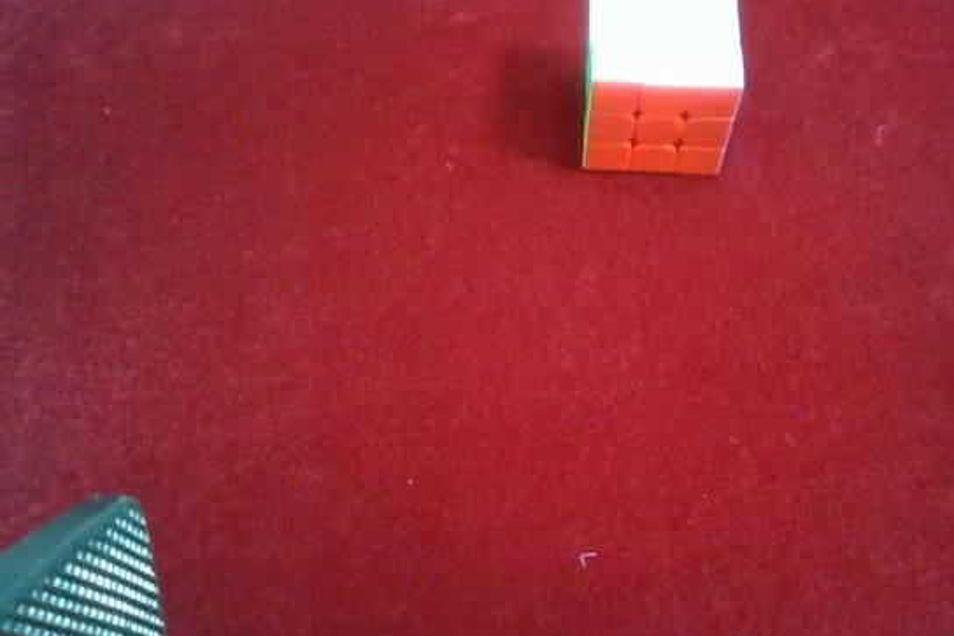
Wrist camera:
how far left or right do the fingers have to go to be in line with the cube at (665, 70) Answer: I'd say 3.6 cm right.
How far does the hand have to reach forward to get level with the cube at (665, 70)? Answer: Estimated 28.8 cm.
